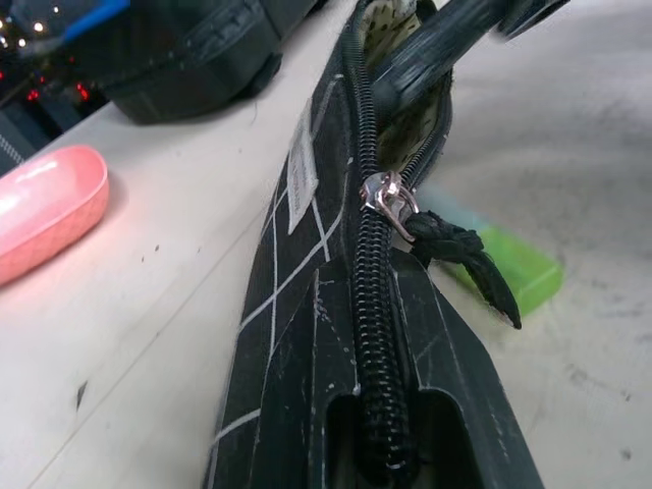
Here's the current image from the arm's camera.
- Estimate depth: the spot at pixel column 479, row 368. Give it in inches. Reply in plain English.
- The distance from the camera to the spot at pixel column 479, row 368 is 2.4 in.
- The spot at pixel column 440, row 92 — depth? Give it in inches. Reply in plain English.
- From the lens, the spot at pixel column 440, row 92 is about 5.1 in away.
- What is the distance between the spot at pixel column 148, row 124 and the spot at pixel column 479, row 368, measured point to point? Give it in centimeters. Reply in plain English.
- Taking depth into account, the spot at pixel column 148, row 124 and the spot at pixel column 479, row 368 are 46.9 cm apart.
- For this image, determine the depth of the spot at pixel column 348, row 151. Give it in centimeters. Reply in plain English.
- Measured from the camera, the spot at pixel column 348, row 151 is 10.4 cm away.
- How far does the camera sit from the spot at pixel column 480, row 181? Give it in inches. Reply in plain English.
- From the lens, the spot at pixel column 480, row 181 is about 8.2 in away.
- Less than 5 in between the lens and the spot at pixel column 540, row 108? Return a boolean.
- False
